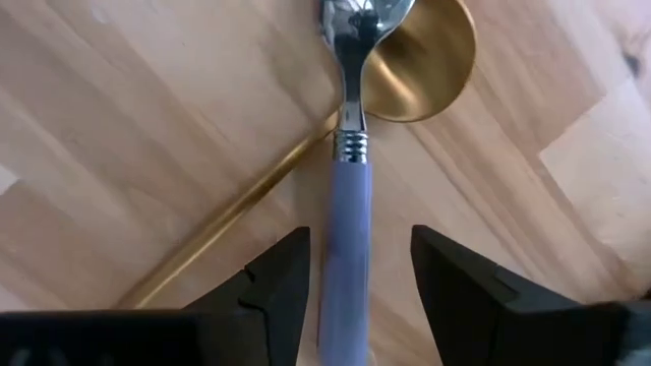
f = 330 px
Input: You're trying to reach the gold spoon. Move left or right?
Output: right
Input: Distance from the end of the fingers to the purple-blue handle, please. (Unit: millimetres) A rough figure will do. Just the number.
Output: 20
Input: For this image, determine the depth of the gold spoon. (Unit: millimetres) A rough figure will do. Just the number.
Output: 109
